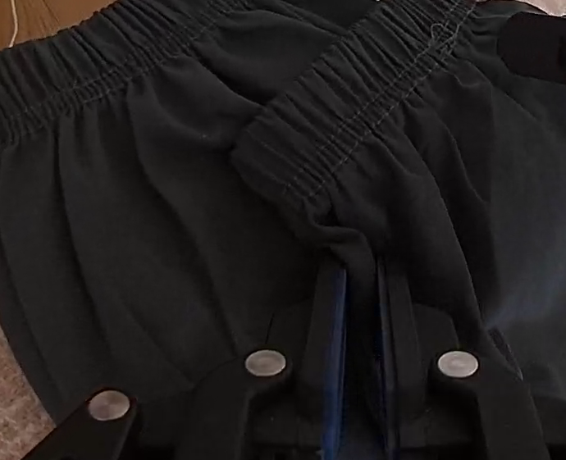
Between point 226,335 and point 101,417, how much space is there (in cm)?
4.4

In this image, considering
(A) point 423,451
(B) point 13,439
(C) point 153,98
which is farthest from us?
(C) point 153,98

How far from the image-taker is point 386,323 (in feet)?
0.298

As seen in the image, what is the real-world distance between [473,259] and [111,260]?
90 mm

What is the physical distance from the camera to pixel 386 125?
4.85 inches

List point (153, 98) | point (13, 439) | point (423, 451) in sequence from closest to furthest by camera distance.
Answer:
point (423, 451) < point (13, 439) < point (153, 98)

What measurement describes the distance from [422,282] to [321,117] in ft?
0.153

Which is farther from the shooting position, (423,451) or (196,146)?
(196,146)

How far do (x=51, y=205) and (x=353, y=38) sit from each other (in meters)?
0.090

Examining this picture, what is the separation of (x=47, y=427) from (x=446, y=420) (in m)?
0.085

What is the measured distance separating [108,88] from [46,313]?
0.184 feet

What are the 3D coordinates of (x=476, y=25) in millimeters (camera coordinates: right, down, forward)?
(61, -63, 141)

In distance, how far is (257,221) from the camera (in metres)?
0.117

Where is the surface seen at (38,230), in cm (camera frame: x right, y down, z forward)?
(-5.6, 0.2, 10.7)

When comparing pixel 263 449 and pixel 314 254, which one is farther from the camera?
pixel 314 254

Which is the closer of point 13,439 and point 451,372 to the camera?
point 451,372

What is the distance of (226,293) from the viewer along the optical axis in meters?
0.112

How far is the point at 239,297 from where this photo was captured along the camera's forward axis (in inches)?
4.43

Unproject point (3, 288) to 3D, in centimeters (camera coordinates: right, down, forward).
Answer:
(-6.5, 1.6, 10.4)

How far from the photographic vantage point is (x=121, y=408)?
7.2 centimetres

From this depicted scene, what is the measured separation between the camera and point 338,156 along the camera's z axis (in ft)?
0.392

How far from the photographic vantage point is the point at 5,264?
0.344 feet

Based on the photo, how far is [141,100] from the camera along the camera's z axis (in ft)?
0.386
